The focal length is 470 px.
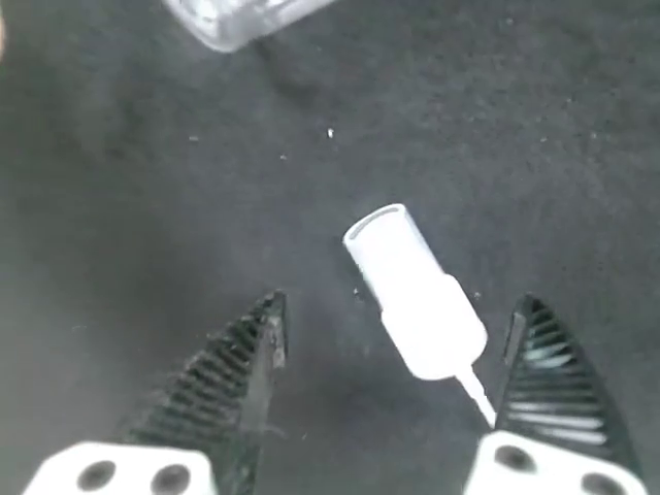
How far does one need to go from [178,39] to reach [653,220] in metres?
0.132

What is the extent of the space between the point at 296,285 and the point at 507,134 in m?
0.073

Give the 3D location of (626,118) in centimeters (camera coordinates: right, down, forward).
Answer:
(7.5, -3.1, 11.6)

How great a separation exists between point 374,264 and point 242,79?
6.3 centimetres

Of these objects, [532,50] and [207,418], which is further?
[532,50]

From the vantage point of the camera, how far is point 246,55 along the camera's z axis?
117 mm

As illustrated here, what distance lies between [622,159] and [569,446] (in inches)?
3.04

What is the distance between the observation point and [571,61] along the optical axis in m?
0.112

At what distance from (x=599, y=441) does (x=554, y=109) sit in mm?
77

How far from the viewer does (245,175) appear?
0.427ft

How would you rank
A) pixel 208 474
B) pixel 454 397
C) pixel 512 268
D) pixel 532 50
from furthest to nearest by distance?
pixel 454 397
pixel 512 268
pixel 532 50
pixel 208 474

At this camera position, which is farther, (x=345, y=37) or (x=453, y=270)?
(x=453, y=270)

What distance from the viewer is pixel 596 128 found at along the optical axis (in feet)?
0.386

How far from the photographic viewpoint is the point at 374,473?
17.5cm

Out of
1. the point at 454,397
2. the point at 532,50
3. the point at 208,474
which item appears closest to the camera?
the point at 208,474

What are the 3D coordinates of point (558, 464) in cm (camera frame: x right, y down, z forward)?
(3.6, 3.5, 7.3)

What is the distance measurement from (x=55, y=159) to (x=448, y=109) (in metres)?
0.109

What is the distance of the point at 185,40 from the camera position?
116 millimetres

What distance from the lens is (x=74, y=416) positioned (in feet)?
0.568

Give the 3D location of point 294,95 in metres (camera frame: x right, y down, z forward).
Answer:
(-0.008, -0.038, 0.120)

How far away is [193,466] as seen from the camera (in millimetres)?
75

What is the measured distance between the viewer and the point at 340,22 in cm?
11.2
